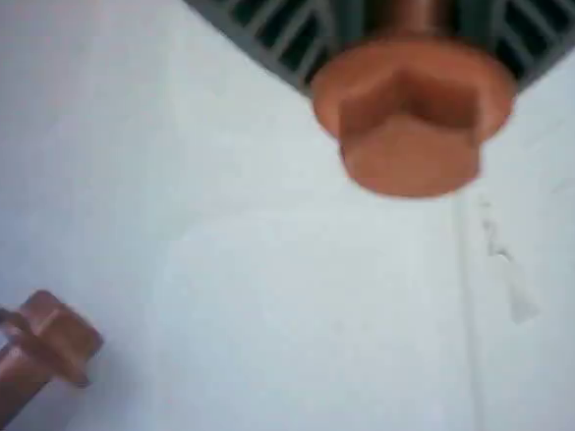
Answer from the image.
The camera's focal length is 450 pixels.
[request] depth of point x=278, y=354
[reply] Roughly 24.3 cm
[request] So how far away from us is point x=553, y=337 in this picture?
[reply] Roughly 23.6 cm
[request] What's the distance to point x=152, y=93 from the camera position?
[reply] Roughly 17.2 cm
